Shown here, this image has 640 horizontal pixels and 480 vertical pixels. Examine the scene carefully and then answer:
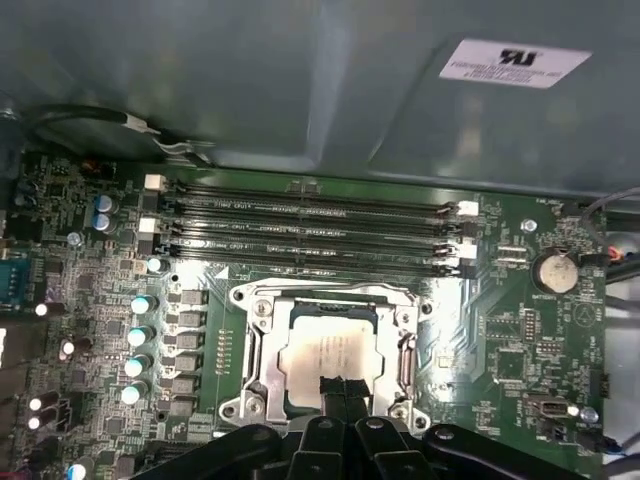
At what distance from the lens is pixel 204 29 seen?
9.9 centimetres

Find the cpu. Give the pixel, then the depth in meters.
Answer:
(326, 352), 0.191 meters

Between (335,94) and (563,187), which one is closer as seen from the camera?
(335,94)

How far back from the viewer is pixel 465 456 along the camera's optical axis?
10.1 centimetres

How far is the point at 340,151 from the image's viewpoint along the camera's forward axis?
173 millimetres

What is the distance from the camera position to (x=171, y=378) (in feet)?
0.632

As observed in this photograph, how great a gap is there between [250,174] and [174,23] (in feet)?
0.351

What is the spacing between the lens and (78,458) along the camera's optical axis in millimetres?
187

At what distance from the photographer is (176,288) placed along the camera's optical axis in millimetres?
197

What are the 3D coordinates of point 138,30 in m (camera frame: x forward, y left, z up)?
(0.101, 0.047, 0.056)

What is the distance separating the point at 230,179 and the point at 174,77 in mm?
80

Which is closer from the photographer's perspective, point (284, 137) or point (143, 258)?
point (284, 137)

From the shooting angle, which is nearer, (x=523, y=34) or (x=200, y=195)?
(x=523, y=34)

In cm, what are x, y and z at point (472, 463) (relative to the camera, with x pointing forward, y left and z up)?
(9.9, -3.9, -5.5)

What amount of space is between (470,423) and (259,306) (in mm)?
122

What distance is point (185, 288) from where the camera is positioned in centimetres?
19.7

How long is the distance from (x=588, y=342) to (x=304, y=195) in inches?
6.64

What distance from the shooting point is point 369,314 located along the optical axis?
19.5 centimetres
